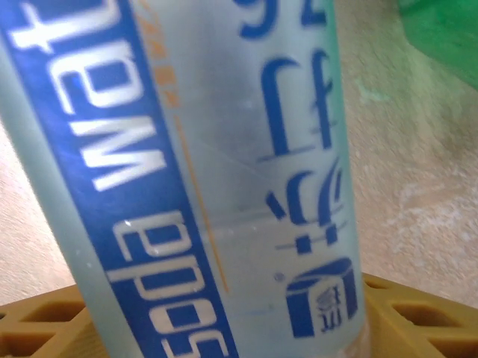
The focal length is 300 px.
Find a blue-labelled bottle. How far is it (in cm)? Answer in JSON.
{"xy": [176, 127], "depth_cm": 4.7}
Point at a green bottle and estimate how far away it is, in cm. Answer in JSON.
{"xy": [441, 26], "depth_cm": 9.2}
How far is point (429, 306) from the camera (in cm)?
6.9
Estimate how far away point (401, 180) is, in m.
0.104
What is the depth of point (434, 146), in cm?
10.1
